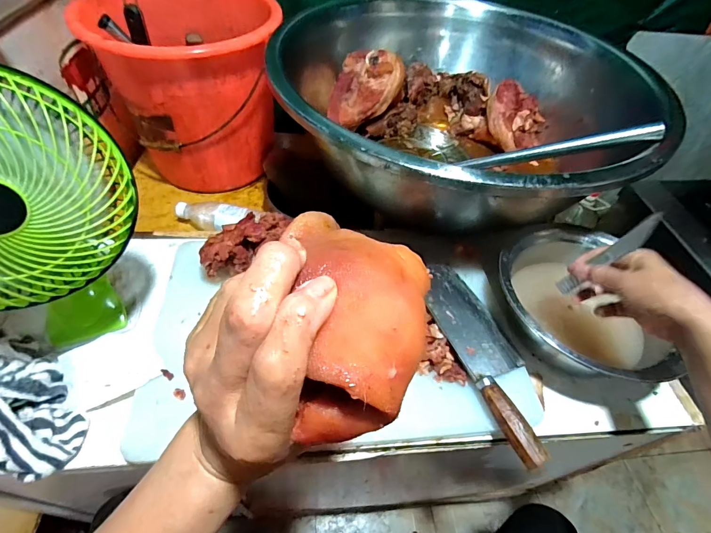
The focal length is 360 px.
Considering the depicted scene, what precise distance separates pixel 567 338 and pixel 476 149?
45.2 cm

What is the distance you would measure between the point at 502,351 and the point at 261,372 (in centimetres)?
43.5

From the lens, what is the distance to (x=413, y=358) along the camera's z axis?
0.519 ft

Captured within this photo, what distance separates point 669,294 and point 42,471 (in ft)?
2.152

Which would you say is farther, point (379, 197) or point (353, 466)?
point (353, 466)

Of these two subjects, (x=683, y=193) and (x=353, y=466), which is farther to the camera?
(x=683, y=193)

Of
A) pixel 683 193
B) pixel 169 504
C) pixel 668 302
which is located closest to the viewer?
pixel 169 504

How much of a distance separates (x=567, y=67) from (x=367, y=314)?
2.864 feet

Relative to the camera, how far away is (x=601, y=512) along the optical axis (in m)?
0.990

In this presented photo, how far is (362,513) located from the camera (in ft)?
3.103

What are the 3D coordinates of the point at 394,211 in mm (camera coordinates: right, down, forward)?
(68, -95, 621)

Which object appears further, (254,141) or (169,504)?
(254,141)

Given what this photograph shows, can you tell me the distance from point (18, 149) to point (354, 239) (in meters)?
0.360

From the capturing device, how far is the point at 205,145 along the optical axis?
762mm

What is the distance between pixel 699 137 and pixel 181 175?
1768 mm

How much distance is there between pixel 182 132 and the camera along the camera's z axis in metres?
0.714

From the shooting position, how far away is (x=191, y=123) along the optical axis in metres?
0.710

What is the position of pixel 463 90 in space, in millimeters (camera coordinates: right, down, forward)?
(259, -424, 869)

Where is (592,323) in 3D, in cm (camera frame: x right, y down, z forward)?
(34.3, 8.2, 52.3)

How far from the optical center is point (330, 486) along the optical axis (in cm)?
95.4

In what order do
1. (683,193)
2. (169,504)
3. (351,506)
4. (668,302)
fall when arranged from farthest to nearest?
1. (683,193)
2. (351,506)
3. (668,302)
4. (169,504)

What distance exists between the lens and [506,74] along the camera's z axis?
2.849 feet

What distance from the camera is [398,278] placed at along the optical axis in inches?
6.58
